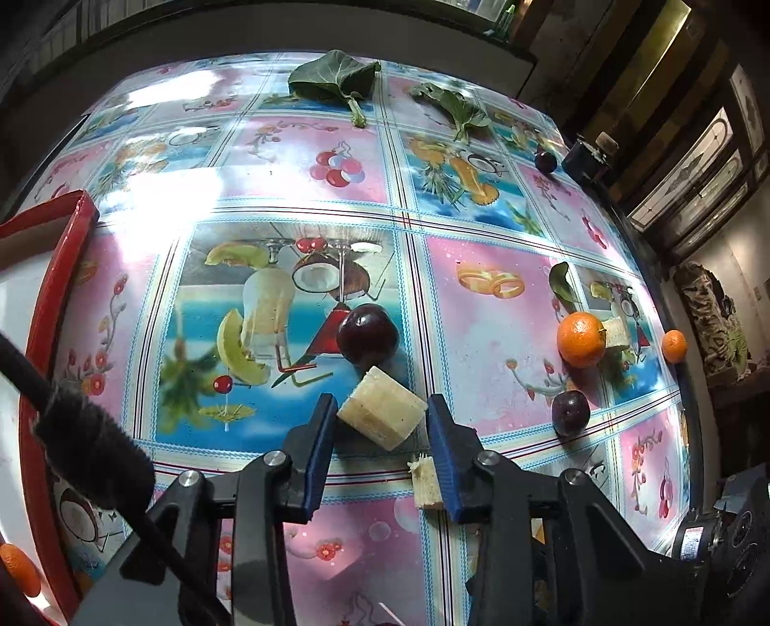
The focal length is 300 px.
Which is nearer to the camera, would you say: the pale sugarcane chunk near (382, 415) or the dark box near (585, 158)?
pale sugarcane chunk

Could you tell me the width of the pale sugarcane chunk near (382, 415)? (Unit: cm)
3

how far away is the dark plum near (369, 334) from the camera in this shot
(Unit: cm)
12

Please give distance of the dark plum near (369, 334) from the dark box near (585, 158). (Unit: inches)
16

